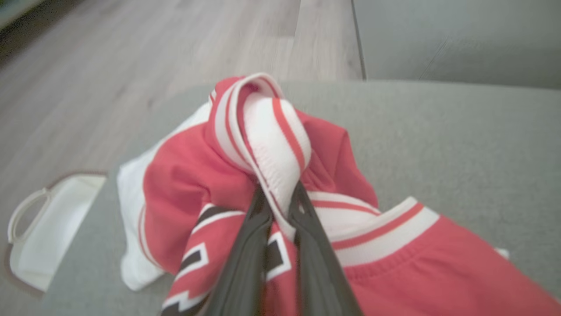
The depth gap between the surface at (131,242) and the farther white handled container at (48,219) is 28.8 cm.
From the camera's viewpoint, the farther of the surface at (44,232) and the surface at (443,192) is the surface at (44,232).
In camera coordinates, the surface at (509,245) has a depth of 12.6 cm.
